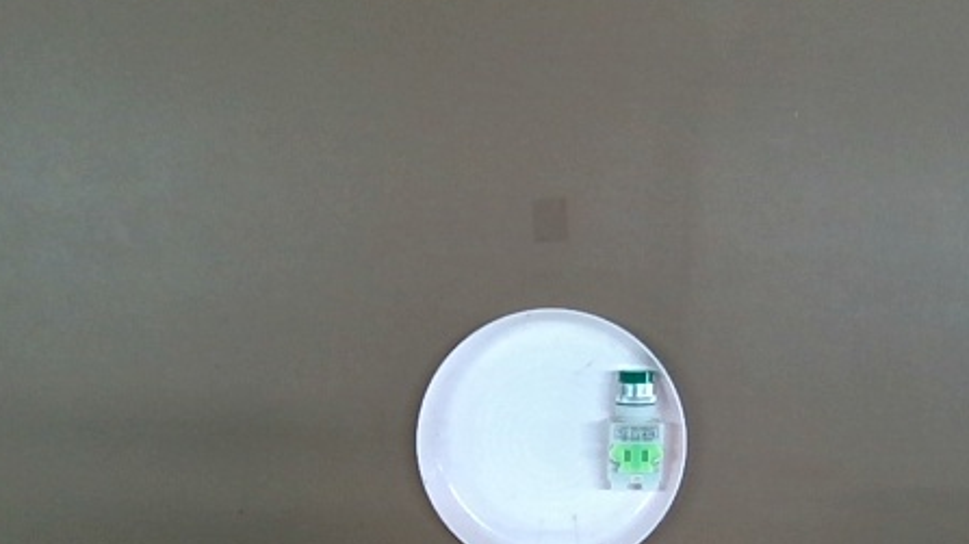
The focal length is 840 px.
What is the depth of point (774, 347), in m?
0.584
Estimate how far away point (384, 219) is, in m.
0.573
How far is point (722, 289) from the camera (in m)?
0.579
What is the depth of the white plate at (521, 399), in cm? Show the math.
Real size: about 18.6 cm
Edges: (417, 442), (683, 442)
Size in the image = 683 - 417 = 266 px
Depth = focal length * real size / size in the image = 840 * 18.6 / 266 = 58.7 cm
